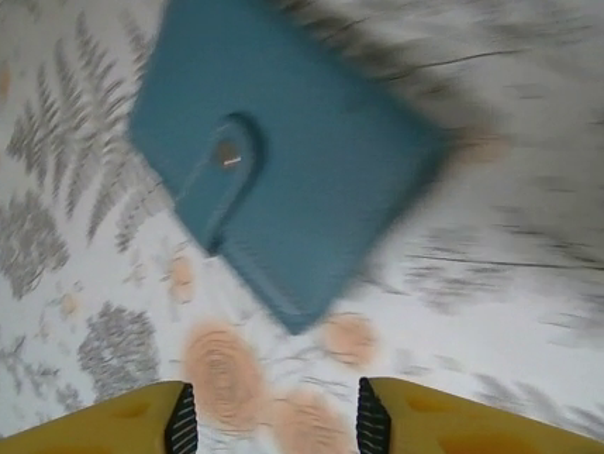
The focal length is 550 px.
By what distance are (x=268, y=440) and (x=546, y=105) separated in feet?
0.456

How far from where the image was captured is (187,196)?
17.9 centimetres

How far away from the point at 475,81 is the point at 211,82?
78 millimetres

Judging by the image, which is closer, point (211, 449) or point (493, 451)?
point (493, 451)

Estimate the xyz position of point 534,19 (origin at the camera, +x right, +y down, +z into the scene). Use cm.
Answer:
(5.6, -5.0, 13.3)

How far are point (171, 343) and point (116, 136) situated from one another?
88 mm

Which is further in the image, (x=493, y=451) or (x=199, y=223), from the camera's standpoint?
(x=199, y=223)

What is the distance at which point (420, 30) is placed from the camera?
0.149 meters

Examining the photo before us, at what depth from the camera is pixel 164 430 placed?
0.073m

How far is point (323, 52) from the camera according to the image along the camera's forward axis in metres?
0.151

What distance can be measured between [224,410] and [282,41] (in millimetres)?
132

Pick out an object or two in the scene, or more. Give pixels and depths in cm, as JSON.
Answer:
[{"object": "holder", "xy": [287, 138], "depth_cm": 15.6}]

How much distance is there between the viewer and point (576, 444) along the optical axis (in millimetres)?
69

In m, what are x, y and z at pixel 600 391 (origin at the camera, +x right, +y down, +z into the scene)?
(0.070, 0.038, 0.135)

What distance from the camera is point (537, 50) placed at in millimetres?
134

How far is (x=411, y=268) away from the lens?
0.158 metres

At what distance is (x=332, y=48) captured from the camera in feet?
0.537

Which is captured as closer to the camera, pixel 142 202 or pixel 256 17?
pixel 256 17
